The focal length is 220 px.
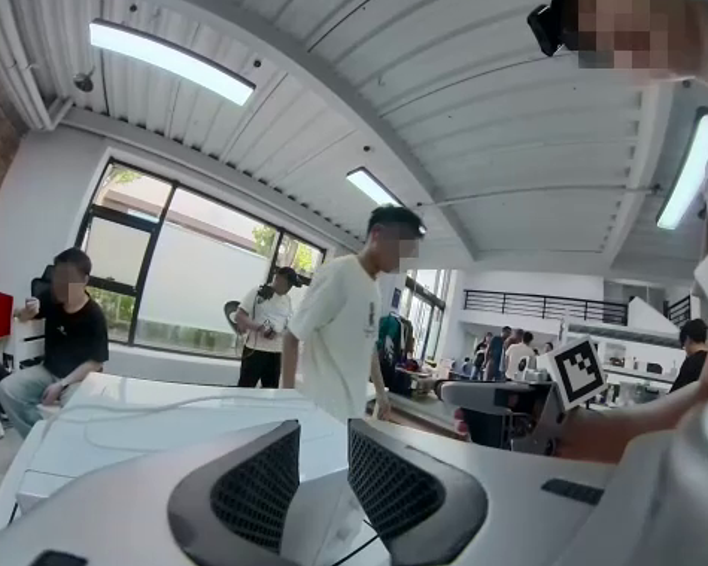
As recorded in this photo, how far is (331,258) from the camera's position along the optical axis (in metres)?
4.091

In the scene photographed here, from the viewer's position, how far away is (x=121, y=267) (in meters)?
1.893

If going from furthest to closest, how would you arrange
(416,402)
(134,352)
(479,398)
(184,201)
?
(416,402)
(184,201)
(134,352)
(479,398)

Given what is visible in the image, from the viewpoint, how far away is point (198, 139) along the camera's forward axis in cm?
202.5

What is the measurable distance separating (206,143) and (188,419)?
2.980m

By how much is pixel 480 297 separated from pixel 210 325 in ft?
17.946

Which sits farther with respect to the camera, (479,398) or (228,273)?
(228,273)

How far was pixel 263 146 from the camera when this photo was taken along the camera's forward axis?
216.7 centimetres

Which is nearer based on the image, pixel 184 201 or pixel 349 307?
pixel 349 307

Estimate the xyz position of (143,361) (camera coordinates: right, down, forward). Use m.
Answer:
(-2.428, 0.859, 1.852)

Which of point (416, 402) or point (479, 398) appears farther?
point (416, 402)

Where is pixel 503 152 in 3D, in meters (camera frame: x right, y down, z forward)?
(1.283, -1.128, 1.683)

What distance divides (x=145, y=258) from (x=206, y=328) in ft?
4.087

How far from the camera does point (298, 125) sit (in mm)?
1865

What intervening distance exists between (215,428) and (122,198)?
3.311 m

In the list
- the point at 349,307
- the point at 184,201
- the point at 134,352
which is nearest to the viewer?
the point at 349,307

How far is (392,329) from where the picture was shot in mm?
4548

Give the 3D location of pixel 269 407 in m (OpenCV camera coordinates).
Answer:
(-0.166, 0.249, 0.387)

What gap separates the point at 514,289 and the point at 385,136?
4.658m

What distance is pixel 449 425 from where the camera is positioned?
2857 millimetres

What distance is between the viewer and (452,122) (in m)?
1.568

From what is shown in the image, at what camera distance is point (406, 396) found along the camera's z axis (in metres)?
3.783

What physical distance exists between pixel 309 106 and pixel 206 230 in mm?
2106
